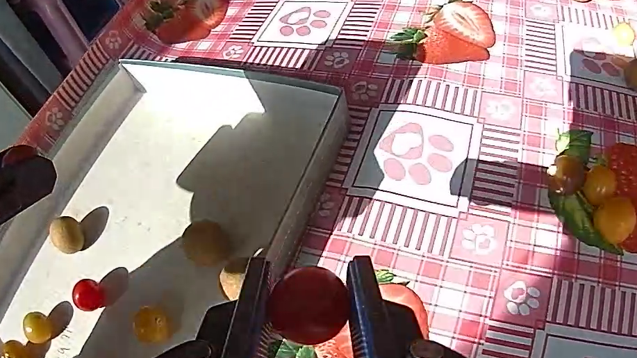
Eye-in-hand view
Suppose the image were accidentally flipped horizontally. Would the red cherry tomato at [308, 304] then show up to the right or left of the small red tomato at [87, 295]?
left
In image pixel coordinates, with x growing rightward, does the small red tomato at [87, 295] have a smaller x value than the red cherry tomato at [308, 304]?
yes
